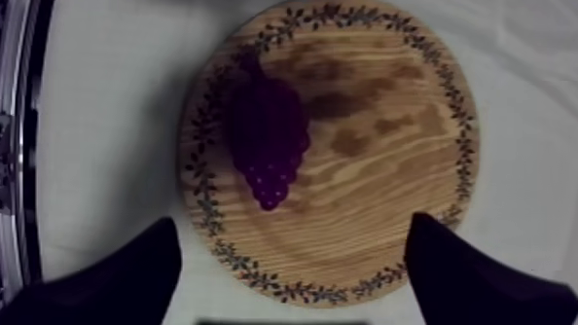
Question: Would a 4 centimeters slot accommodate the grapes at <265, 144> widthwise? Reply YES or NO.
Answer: NO

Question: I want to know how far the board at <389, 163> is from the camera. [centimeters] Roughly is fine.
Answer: 36

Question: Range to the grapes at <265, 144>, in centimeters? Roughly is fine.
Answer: 29

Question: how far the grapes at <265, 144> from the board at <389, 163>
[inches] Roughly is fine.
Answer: 5

